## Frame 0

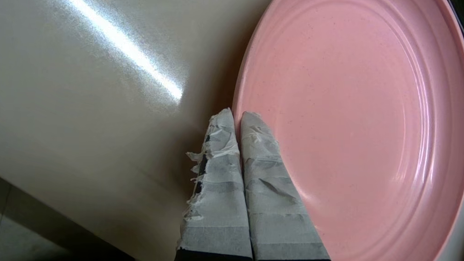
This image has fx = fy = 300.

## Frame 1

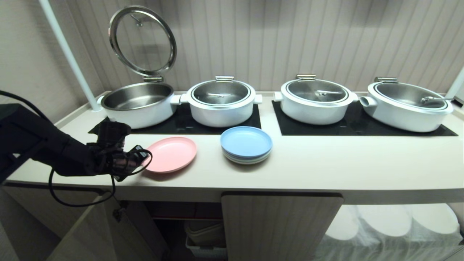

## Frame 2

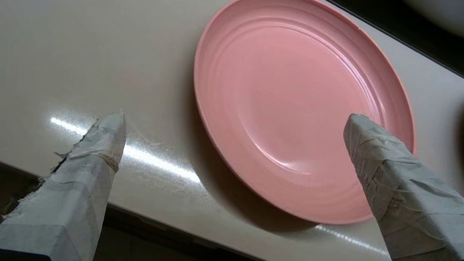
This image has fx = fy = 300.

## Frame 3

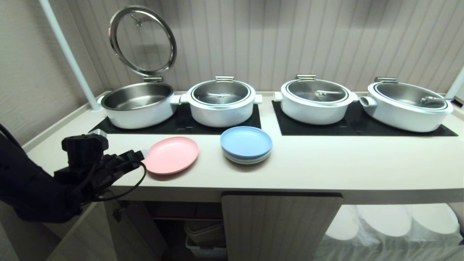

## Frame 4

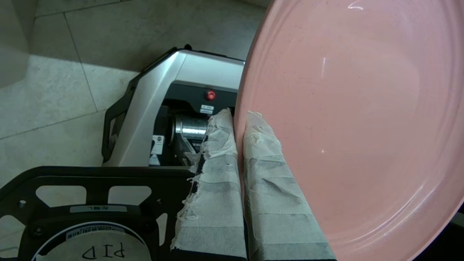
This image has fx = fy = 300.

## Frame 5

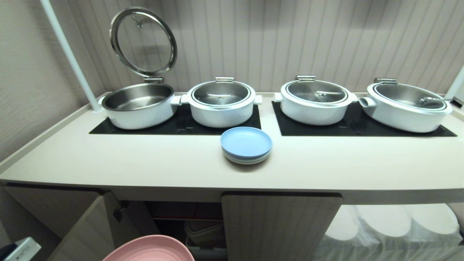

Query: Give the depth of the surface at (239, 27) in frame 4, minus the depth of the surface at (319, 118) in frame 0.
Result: 37.8 inches
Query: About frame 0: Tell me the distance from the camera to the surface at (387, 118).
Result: 8.4 inches
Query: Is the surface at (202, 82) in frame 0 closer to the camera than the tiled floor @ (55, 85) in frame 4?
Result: yes
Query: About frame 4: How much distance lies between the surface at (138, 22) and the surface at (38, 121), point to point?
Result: 18.3 inches
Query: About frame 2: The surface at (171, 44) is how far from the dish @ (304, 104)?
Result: 4.9 inches
